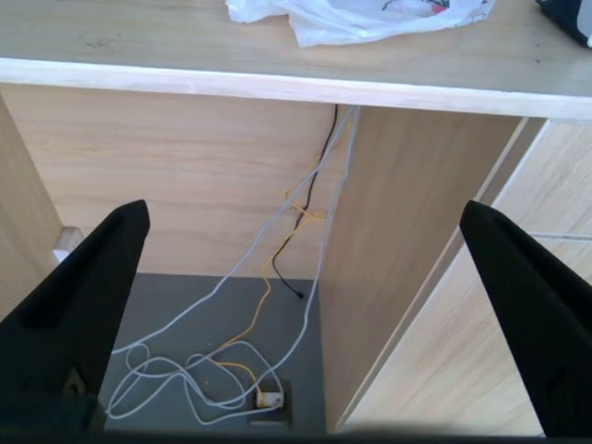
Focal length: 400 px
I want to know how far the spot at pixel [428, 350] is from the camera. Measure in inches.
About 23.1 in.
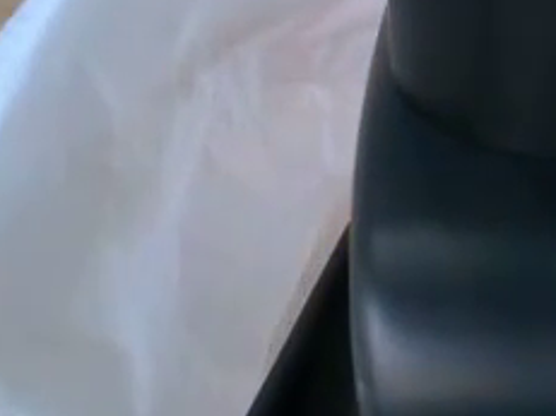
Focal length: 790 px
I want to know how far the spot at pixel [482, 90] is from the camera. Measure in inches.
About 2.4 in.
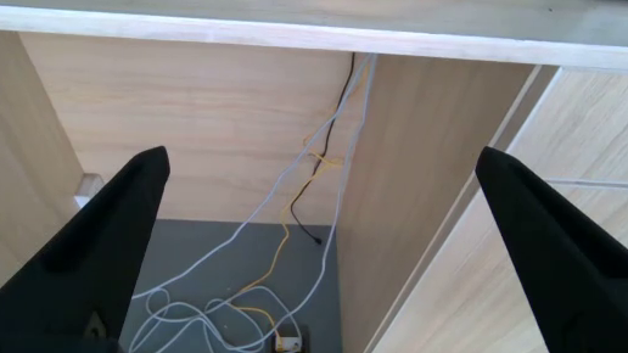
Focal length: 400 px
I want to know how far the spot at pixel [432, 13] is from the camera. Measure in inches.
About 11.7 in.
